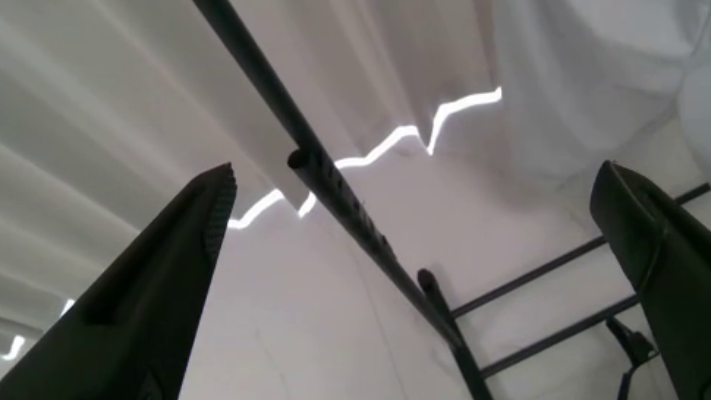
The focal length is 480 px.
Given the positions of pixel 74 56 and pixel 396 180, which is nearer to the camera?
pixel 74 56

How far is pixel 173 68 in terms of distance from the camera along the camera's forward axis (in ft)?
3.30

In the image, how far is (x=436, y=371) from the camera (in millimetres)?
1027

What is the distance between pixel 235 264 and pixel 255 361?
0.29m

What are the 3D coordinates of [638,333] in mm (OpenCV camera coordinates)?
(546, 257, 895)

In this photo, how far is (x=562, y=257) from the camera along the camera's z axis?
40.99 inches

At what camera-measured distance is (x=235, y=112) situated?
3.745ft

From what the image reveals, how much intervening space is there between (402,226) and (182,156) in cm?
58.6

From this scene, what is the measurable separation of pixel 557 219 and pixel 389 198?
0.43 m

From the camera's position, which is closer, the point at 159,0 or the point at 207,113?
the point at 159,0

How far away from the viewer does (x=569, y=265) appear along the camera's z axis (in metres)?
1.03

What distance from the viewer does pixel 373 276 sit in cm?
119.2

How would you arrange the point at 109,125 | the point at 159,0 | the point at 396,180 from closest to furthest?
the point at 159,0 → the point at 109,125 → the point at 396,180

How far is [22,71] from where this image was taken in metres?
0.94

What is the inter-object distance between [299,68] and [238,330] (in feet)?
2.27

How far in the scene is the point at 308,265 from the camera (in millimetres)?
1282

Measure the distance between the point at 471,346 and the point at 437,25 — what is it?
2.463 feet

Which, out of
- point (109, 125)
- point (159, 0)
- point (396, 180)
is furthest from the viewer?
point (396, 180)

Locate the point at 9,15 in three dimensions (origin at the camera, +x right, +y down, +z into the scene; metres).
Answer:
(-0.613, -0.329, 0.855)

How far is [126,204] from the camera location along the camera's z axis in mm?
1240

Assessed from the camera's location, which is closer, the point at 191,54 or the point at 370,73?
the point at 191,54

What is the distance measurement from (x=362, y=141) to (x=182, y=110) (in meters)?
0.49

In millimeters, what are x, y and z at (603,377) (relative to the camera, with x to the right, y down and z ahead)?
(480, 343, 902)
